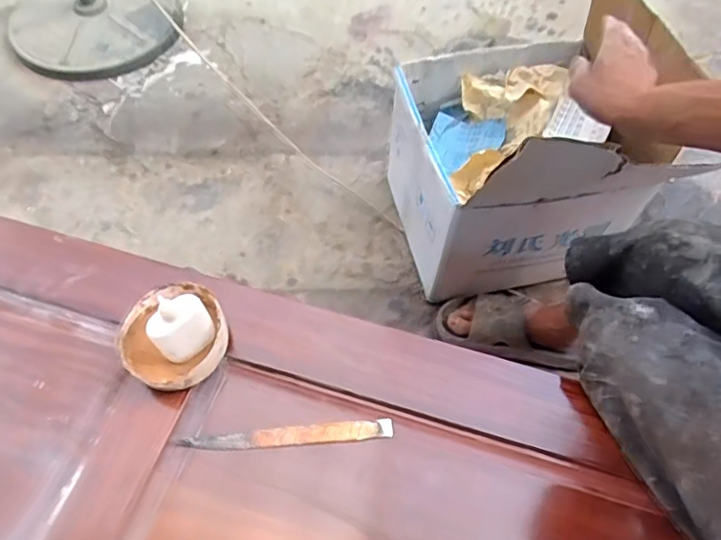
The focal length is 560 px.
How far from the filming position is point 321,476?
1.630ft

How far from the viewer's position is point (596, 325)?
0.521 m

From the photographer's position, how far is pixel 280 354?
564 mm

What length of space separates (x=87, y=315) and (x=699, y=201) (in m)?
1.192

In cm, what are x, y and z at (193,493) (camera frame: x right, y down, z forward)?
(-14.4, 19.3, 48.8)

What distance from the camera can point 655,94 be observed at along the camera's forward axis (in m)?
0.533

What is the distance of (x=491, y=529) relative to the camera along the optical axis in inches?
18.82

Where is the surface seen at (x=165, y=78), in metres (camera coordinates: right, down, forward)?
(-0.522, -0.515, 1.548)

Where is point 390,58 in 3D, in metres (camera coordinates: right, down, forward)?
(0.085, -0.591, 1.594)

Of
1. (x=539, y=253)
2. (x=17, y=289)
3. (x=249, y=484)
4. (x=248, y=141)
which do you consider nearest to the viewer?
(x=249, y=484)

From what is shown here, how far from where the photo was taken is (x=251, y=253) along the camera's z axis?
114.9cm

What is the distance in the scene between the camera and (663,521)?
47.7cm

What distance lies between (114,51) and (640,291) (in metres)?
1.447

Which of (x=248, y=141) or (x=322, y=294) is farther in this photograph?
(x=248, y=141)

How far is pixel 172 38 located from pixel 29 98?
1.336 feet

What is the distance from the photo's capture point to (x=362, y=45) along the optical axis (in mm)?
1665

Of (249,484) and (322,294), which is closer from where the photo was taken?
(249,484)

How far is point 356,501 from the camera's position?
1.607ft

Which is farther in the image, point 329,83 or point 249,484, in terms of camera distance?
point 329,83

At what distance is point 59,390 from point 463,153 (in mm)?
733

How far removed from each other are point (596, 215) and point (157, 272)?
2.184 feet

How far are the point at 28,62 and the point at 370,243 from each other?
1.130 meters

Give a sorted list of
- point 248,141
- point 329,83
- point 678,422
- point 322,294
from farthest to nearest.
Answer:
point 329,83
point 248,141
point 322,294
point 678,422
